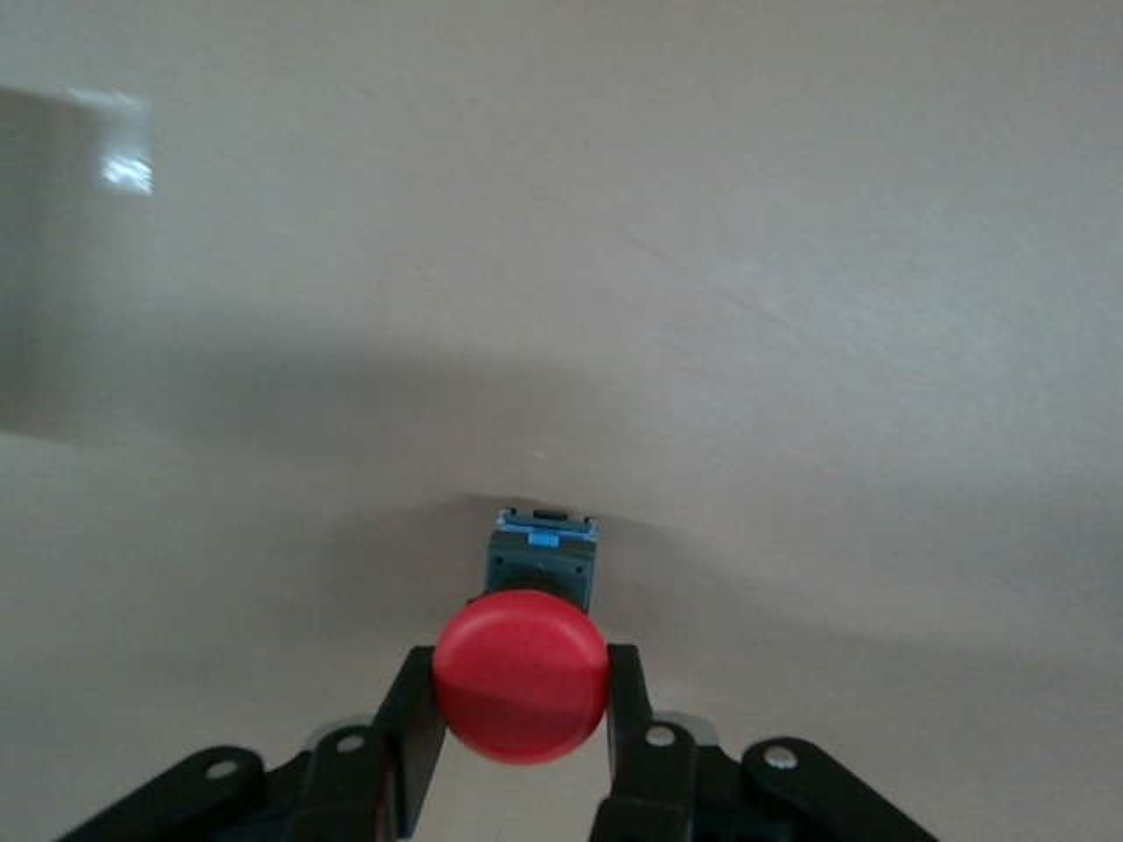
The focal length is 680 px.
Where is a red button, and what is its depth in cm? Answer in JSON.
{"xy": [520, 662], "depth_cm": 15.1}
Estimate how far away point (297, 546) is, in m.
0.24
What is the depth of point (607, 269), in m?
0.23
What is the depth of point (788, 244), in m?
0.23
